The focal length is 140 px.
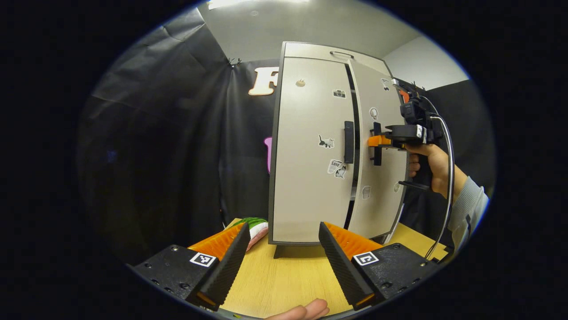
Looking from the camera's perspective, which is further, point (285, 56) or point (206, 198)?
point (206, 198)

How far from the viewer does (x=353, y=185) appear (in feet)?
1.409

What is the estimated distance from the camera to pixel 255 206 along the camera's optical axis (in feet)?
2.873

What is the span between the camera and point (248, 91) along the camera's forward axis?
32.84 inches

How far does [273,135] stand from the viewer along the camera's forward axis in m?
0.425

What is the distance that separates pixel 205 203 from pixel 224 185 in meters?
0.206

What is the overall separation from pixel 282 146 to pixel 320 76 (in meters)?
0.327

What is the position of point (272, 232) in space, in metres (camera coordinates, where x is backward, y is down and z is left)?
(-0.455, 0.288, 0.041)

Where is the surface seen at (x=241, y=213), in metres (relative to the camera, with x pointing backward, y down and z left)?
(-0.881, 0.396, 0.289)

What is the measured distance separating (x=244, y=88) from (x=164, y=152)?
71.0cm

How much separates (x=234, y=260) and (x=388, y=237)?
67.0 cm

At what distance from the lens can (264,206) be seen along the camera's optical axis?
2.871 feet

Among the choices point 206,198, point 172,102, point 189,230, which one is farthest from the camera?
point 206,198

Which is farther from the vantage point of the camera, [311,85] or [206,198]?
[206,198]

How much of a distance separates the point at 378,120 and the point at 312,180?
0.301 metres

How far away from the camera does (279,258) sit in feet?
1.619

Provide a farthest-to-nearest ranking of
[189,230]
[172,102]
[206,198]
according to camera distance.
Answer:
1. [206,198]
2. [189,230]
3. [172,102]

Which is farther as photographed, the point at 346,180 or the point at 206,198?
the point at 206,198

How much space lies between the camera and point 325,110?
419mm

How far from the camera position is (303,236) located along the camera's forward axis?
0.450 meters

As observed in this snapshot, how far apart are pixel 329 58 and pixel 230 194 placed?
1019 millimetres

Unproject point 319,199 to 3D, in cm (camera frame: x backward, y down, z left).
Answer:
(-43.4, 13.9, -11.7)

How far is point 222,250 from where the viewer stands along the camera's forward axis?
82 mm
